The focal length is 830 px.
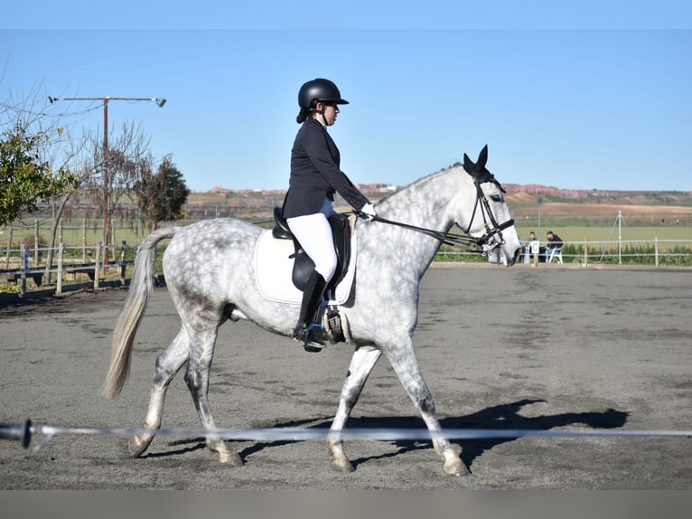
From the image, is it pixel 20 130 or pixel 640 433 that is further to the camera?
pixel 20 130

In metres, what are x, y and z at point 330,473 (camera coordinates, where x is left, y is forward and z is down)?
(0.12, 6.05, 1.56)

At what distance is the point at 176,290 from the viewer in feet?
22.5

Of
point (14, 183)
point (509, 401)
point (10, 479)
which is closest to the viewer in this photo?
point (10, 479)

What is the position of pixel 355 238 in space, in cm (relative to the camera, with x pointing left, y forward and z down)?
(-7, 634, -16)

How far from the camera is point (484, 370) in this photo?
10.7 meters

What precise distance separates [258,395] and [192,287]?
2.65m

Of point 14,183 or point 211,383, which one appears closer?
point 211,383

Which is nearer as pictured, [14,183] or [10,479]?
[10,479]

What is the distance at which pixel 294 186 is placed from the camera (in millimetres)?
6336

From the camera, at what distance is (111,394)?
266 inches

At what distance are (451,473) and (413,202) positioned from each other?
2.07 metres

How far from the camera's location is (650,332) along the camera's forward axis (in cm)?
1459

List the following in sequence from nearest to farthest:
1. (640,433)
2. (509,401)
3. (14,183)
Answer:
(640,433), (509,401), (14,183)

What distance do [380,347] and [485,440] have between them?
161 cm

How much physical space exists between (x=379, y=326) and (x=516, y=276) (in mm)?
25731

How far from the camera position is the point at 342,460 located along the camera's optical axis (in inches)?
241

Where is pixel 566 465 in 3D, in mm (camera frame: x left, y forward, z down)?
(-1654, 6199, 1539)

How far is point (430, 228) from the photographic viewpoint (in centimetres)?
647

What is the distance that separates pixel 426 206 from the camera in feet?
21.3

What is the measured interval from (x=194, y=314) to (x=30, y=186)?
14173 mm

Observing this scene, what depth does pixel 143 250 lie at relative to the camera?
7.11 metres

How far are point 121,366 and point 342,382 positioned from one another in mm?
3602
